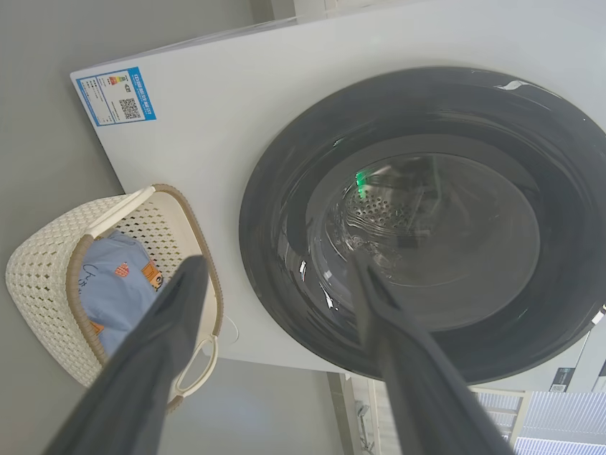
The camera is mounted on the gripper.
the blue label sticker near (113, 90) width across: 6.4 cm
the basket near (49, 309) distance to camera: 36.8 cm
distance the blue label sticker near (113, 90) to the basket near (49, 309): 27.1 cm
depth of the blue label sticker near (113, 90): 45.6 cm
